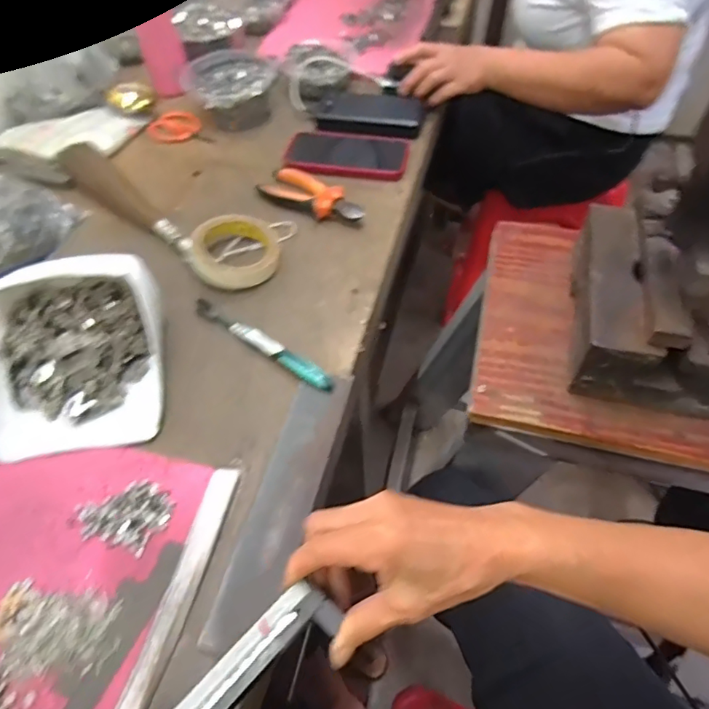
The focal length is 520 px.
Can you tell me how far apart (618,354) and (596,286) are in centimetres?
8.2

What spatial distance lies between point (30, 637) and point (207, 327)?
29.8 cm

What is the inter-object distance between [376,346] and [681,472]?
777 millimetres

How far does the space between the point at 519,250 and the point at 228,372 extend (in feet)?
1.280

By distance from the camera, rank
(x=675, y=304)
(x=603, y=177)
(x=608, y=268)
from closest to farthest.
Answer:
1. (x=675, y=304)
2. (x=608, y=268)
3. (x=603, y=177)

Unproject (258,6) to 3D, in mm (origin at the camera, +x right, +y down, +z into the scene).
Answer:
(-173, -628, 946)

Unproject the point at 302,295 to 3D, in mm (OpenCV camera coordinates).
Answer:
(-57, -65, 576)

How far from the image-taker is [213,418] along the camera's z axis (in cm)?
49.3

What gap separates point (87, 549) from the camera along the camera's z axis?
0.410m

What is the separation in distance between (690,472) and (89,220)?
2.419 ft

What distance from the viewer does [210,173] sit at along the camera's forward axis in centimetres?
71.9

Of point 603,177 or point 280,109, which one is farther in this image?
point 603,177

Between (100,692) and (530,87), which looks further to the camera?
(530,87)

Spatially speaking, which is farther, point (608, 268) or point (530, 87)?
point (530, 87)

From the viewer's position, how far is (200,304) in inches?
21.69

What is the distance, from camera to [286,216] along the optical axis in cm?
65.2

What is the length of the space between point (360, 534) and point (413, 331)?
115.8 centimetres

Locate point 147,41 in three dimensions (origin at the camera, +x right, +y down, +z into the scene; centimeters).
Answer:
(-31.9, -48.1, 80.5)

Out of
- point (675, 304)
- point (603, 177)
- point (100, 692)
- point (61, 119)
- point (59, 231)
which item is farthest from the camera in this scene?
point (603, 177)

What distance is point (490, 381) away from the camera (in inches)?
21.51

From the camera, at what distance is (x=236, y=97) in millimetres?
746

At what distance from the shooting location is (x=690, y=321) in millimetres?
464

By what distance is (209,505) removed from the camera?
0.428 meters
